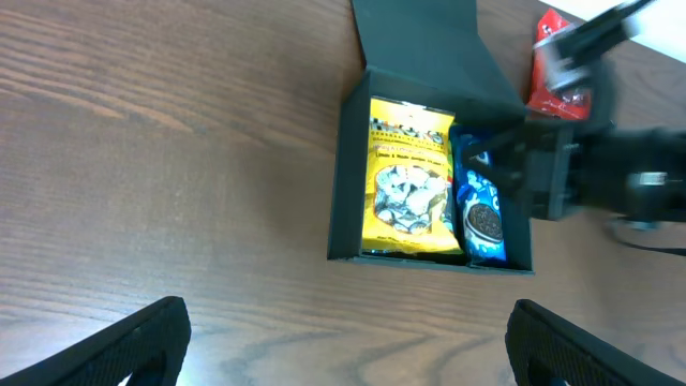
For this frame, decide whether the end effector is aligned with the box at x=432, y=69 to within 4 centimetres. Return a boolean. False
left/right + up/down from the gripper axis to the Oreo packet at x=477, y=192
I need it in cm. 15 centimetres right / 10 centimetres down
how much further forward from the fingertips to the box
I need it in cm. 33 centimetres
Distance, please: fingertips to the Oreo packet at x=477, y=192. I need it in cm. 34 centimetres
